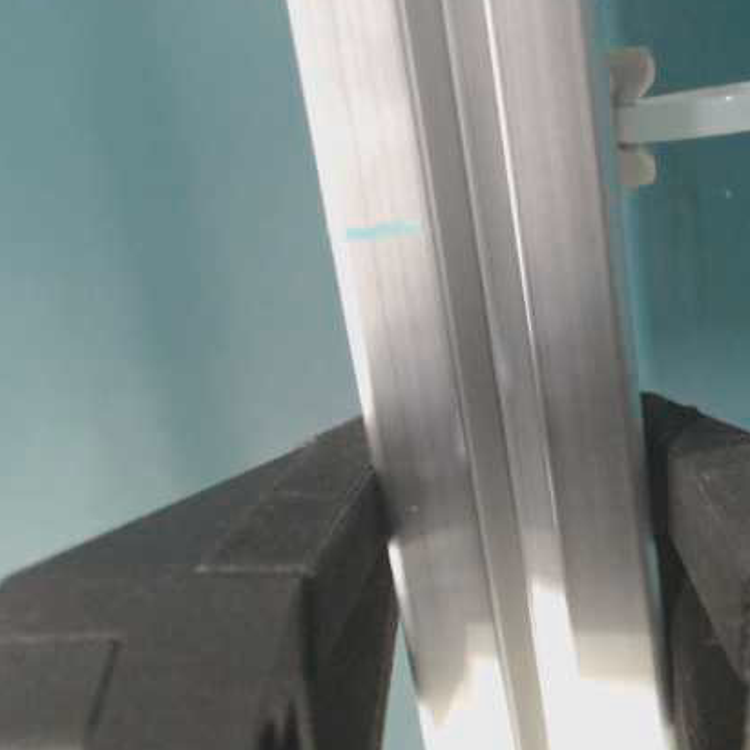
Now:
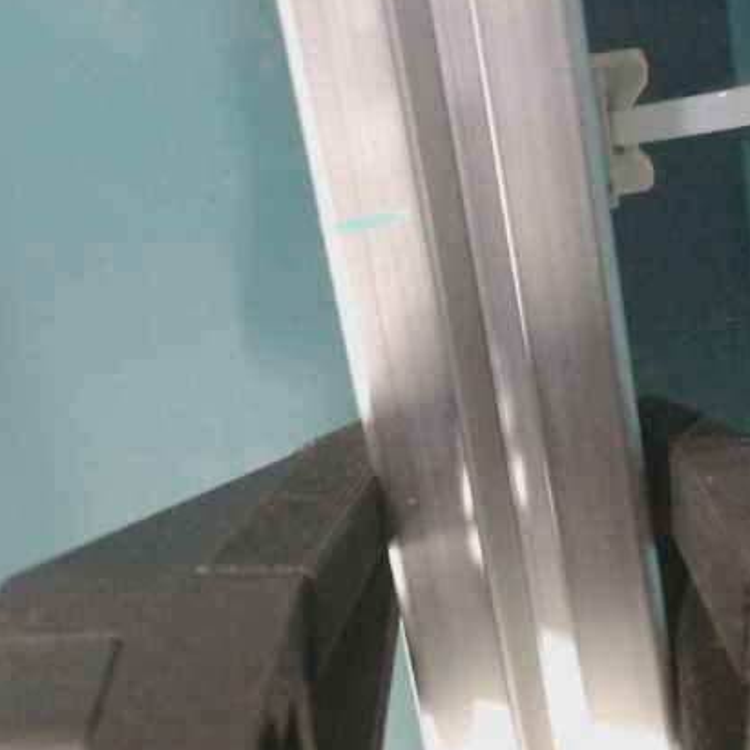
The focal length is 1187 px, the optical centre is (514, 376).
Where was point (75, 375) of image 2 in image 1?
[208, 179]
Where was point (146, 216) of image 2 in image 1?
[263, 71]
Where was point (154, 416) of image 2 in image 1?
[260, 208]
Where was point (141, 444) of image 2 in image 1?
[251, 227]
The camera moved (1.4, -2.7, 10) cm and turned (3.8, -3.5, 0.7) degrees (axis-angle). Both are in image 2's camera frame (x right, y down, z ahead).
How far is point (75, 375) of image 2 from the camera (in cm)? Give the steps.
Same point in image 1: (208, 179)
Lens distortion: small
With the camera's turn undone = (208, 179) rotated by (-3.8, 3.5, -0.7) degrees = (285, 264)
Parallax in x = 285 − 75 = 210 px
Pixels from centre = 285 − 514 = -229 px
Depth = (focal length × move right − pixels from centre × move ahead) / parallax = (1187 × 1.4 − (-229) × 10) / 210 = (1661.8 − (-2290)) / 210 = 3951.8 / 210 = 18.8 cm
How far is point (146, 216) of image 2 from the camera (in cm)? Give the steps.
Same point in image 1: (263, 71)
Lens distortion: small
With the camera's turn undone = (263, 71) rotated by (-3.8, 3.5, -0.7) degrees = (338, 159)
Parallax in x = 338 − 146 = 192 px
Pixels from centre = 338 − 514 = -176 px
Depth = (focal length × move right − pixels from centre × move ahead) / parallax = (1187 × 1.4 − (-176) × 10) / 192 = (1661.8 − (-1760)) / 192 = 3421.8 / 192 = 17.8 cm
